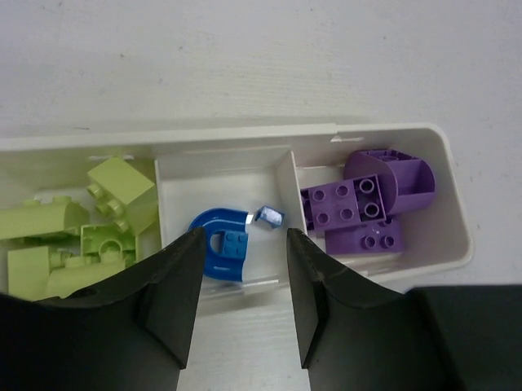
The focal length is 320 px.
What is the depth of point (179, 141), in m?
0.173
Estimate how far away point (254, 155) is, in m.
0.209
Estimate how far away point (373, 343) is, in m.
0.050
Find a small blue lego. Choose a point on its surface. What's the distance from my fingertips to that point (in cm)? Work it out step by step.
Where the fingertips would meet: pixel (250, 234), depth ≈ 14.9 cm
Small blue lego: pixel (267, 213), depth ≈ 22.5 cm
Ahead = object depth - fingertip depth = 22.5 - 14.9 = 7.6 cm
Right of the fingertips ≈ 0.9 cm
Down from the fingertips ≈ -0.7 cm
Straight-line distance = √(ahead² + right² + down²) = √(7.6² + 0.9² + (-0.7)²) = 7.7 cm
